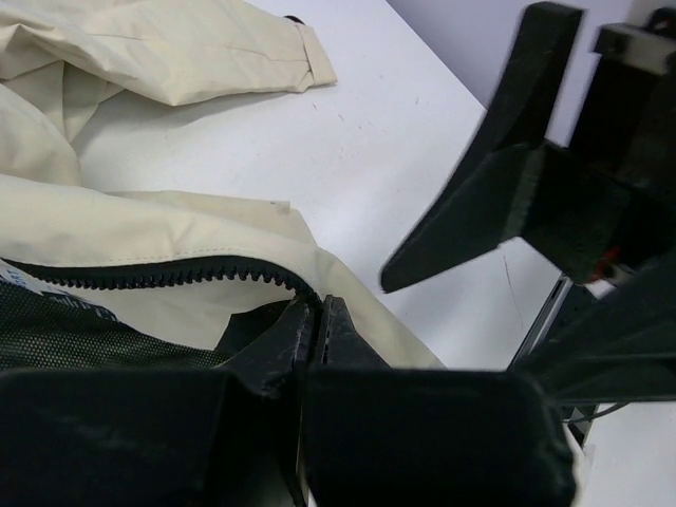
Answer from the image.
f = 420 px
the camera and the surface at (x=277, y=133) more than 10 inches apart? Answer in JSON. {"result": true}
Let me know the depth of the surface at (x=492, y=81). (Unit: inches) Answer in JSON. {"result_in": 27.1}
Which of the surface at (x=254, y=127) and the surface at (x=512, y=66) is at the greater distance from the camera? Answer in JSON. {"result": "surface at (x=254, y=127)"}
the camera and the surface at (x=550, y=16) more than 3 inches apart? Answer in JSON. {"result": true}
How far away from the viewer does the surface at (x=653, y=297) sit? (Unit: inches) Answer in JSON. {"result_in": 4.5}
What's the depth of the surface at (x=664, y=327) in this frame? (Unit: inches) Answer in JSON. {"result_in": 4.7}
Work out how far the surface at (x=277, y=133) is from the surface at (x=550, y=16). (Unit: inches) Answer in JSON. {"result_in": 14.9}
